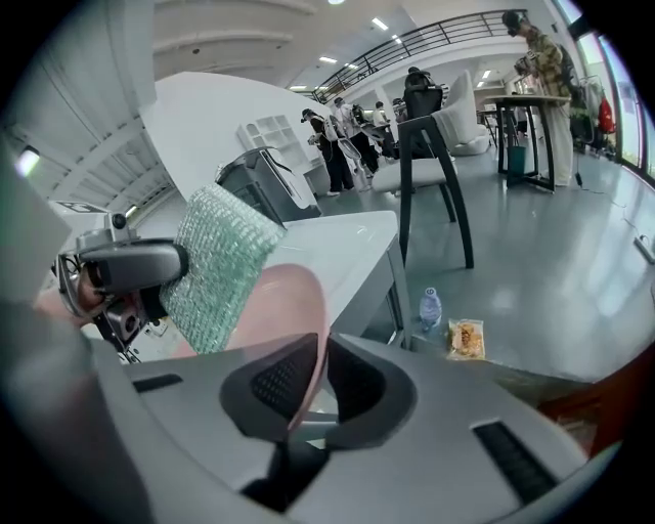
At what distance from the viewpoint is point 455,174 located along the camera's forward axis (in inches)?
14.82

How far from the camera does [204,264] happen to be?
3.56 inches

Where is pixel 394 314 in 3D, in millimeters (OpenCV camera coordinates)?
(166, 140, 347)

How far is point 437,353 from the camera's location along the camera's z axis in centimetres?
38.6

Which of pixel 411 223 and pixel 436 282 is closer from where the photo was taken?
pixel 436 282

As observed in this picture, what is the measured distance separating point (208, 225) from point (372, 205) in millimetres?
1841

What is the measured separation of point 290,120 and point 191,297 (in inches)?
144.96

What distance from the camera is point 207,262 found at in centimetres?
9.0

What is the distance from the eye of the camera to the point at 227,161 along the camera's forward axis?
192.4cm

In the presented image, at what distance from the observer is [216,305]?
93mm

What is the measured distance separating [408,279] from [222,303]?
2.433ft

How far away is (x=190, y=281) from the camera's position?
93 millimetres

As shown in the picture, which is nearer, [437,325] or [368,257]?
[368,257]

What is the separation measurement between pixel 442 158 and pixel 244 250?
58.4 centimetres

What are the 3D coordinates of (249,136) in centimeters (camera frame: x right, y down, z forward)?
(-127.8, -200.1, 200.4)

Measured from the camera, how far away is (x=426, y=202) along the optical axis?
3.766 ft

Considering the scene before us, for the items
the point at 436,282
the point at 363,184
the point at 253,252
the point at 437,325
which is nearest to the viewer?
the point at 253,252
